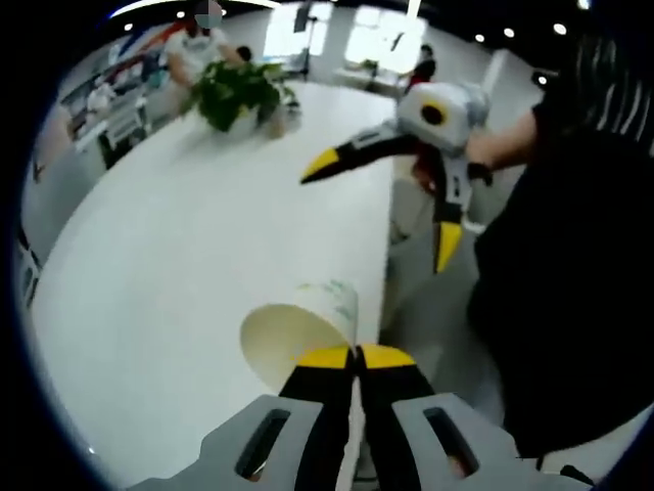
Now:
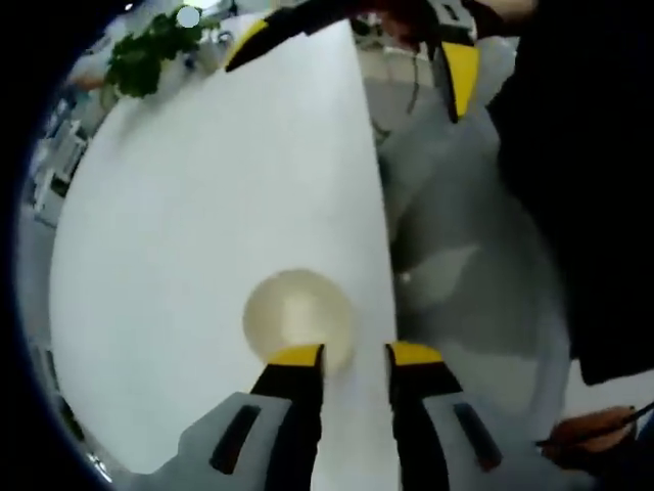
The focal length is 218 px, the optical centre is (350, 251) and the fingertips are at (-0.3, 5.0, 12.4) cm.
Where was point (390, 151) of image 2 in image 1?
[401, 256]
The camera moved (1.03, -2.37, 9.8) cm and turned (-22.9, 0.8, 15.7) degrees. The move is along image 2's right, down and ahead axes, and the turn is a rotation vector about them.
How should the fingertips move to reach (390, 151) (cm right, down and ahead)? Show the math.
Match in image 1: (401, 256)
Lens distortion: small
With the camera's turn undone = (401, 256) rotated by (22.9, -0.8, -15.7) degrees = (389, 151)
Disparity in x = 389 - 390 = -1 px, too small to triangulate
Estimated depth ~ 29.1 cm
Right of the camera ~ 5.9 cm
Down from the camera ~ -14.6 cm
Offset = (right, down, depth) - fingertips = (5.9, -14.6, 29.1) - (-0.3, 5.0, 12.4) = (6.2, -19.6, 16.7) cm
Between the fingers? no
